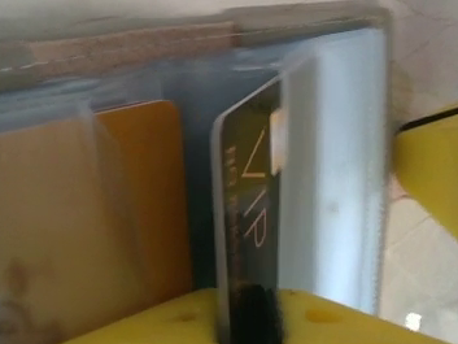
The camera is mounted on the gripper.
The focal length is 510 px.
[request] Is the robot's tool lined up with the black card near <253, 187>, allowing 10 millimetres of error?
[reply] no
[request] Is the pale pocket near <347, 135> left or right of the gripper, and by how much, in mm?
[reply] right by 24 millimetres
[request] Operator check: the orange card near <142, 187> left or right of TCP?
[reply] left
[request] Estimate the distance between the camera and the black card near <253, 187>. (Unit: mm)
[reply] 84 millimetres
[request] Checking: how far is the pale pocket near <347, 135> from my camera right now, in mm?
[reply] 129 millimetres
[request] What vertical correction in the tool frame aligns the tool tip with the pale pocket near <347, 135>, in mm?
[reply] up by 13 millimetres
